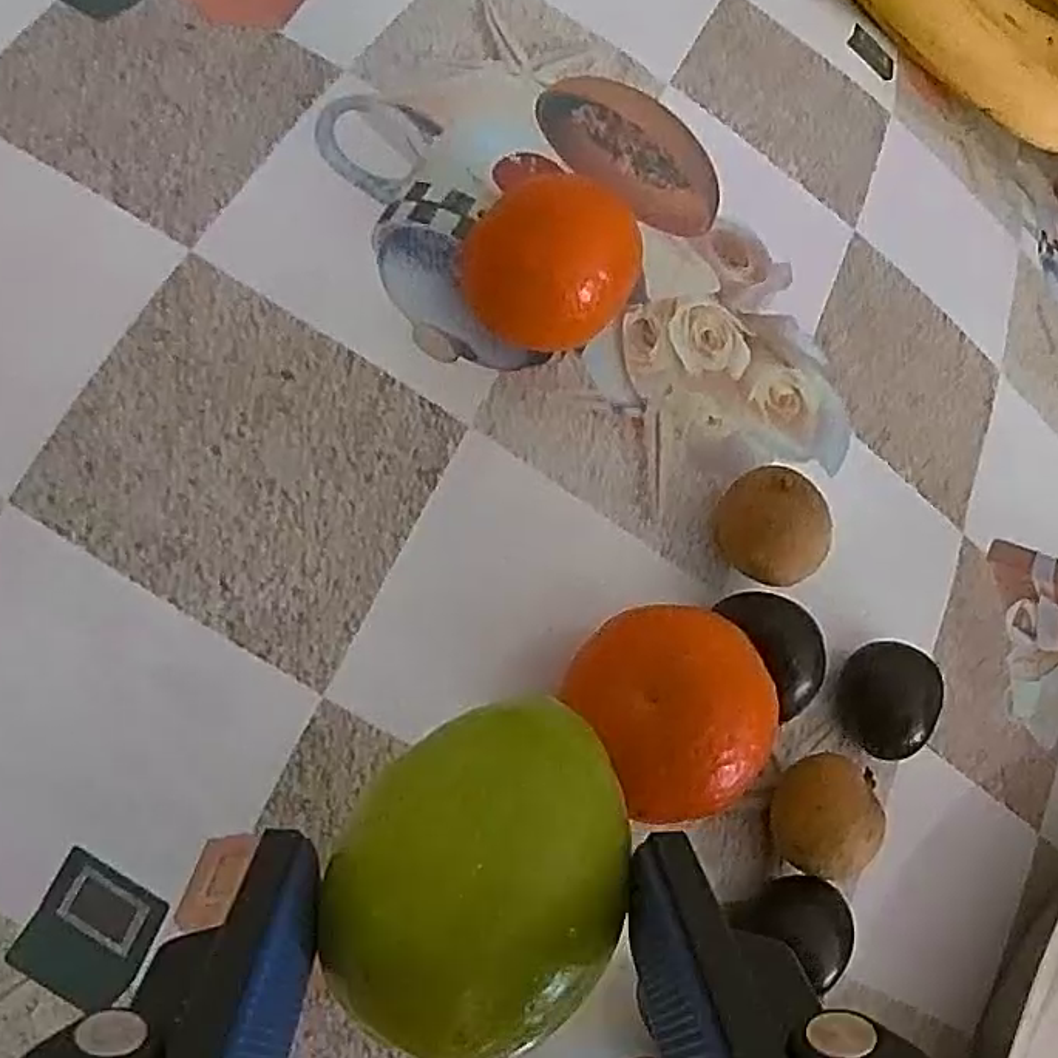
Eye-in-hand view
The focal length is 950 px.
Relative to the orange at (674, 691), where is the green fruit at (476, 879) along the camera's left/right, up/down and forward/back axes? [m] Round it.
left: 0.03 m, down: 0.02 m and back: 0.05 m

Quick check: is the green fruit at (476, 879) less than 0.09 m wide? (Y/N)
Y

